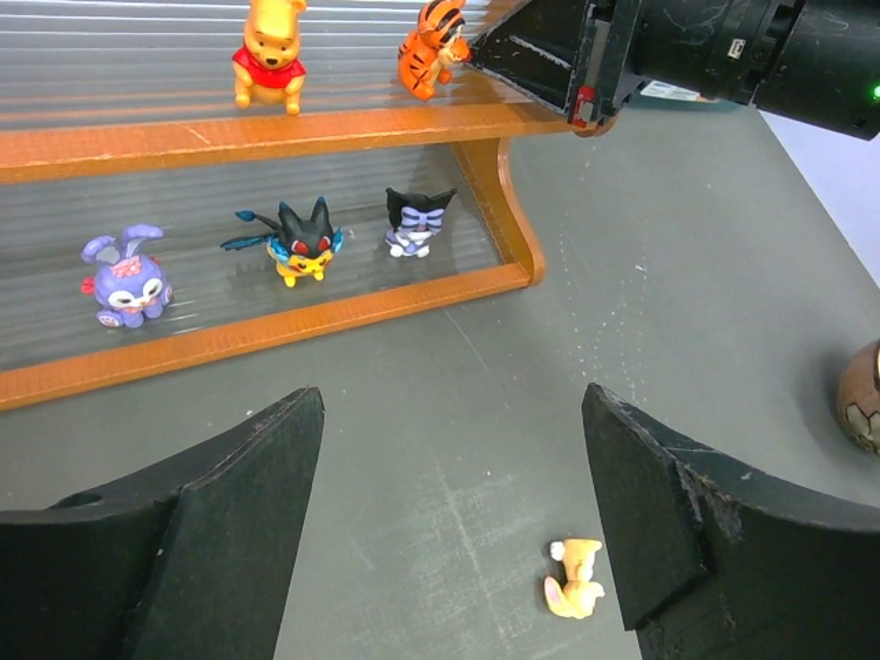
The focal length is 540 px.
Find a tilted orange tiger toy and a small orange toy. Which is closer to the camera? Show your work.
Tilted orange tiger toy: at (431, 47), depth ≈ 26.3 cm
Small orange toy: at (574, 576), depth ≈ 35.5 cm
Depths: 26.3 < 35.5
Closer to the camera: tilted orange tiger toy
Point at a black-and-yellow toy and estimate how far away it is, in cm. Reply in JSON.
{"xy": [300, 242], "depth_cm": 32.1}
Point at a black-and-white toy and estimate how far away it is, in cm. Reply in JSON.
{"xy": [417, 220], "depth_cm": 36.5}
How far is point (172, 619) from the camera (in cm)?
7.2
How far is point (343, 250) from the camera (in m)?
0.41
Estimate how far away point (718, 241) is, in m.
0.56
